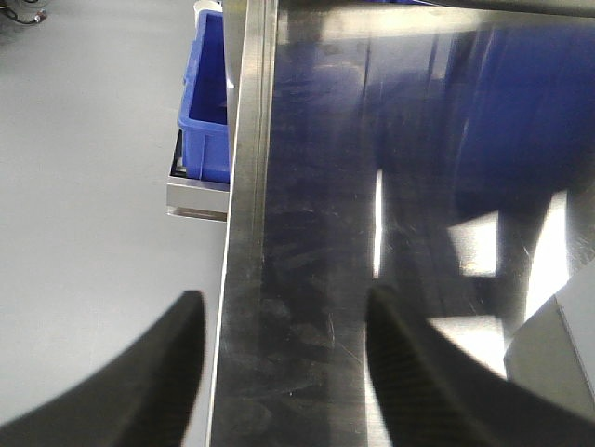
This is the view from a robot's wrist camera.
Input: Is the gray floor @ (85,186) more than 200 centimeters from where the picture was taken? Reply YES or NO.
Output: NO
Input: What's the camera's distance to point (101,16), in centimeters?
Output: 189.4 centimeters
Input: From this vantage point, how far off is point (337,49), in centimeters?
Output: 46.6 centimeters
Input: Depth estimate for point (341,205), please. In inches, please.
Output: 13.5 inches
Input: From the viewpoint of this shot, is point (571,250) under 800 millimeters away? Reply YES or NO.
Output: YES
